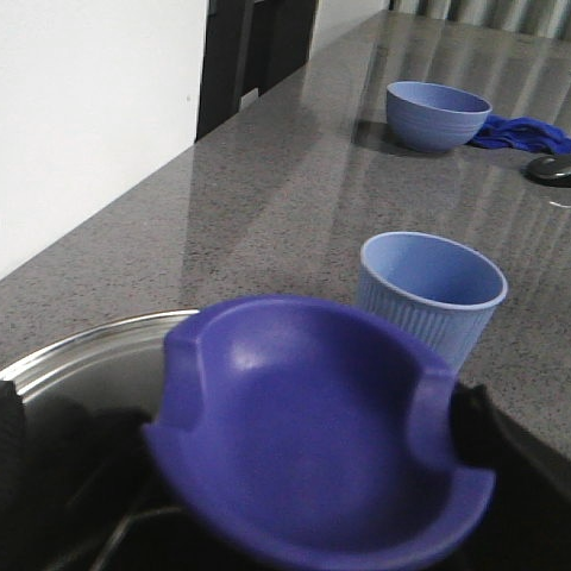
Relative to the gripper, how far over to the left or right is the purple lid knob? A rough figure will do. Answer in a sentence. Laterally, the purple lid knob lies away from the gripper tips by 15 millimetres to the right.
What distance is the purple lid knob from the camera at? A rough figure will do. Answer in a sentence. In this image, the depth of the purple lid knob is roughly 107 millimetres.
